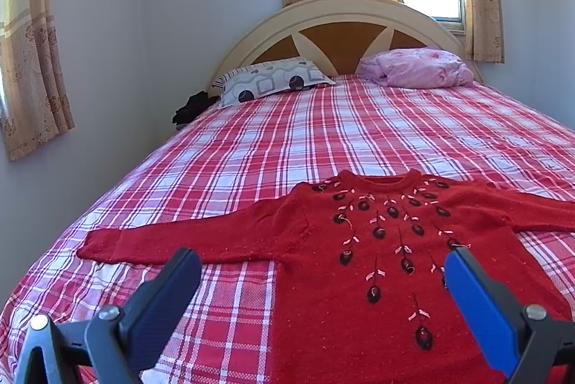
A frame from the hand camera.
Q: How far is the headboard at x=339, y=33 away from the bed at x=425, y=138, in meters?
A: 1.234
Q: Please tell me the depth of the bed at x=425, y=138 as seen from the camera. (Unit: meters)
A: 0.803
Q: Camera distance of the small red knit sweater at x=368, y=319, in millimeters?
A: 298
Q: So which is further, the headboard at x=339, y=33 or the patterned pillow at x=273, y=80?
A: headboard
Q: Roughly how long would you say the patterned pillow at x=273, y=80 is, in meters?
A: 0.526
